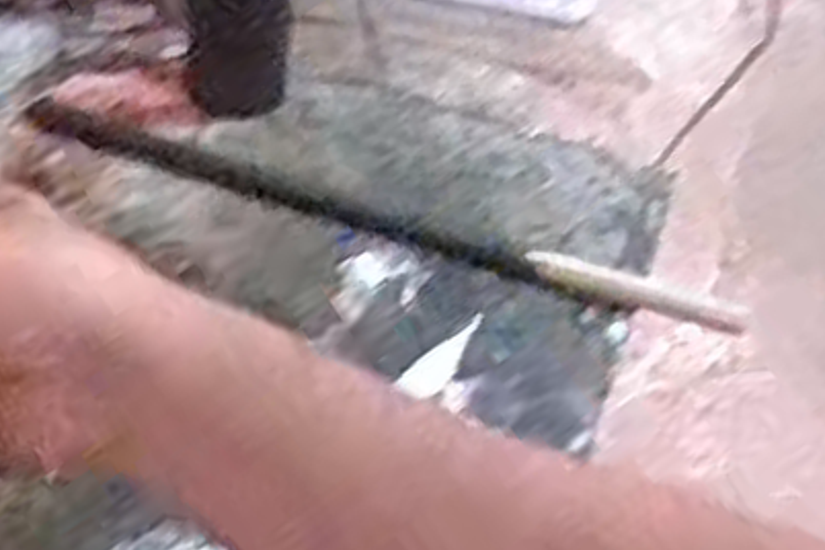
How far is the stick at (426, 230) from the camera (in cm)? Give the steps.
Endpoints: (24, 108), (742, 330)
Real size ≈ 36.2 cm
Size in pixels = √((742 - 24)² + (330 - 108)²) = 752 px
Focal length ≈ 1450 px
Depth = focal length · real size / size in pixels = 1450 · 36.2 / 752 = 69.8 cm
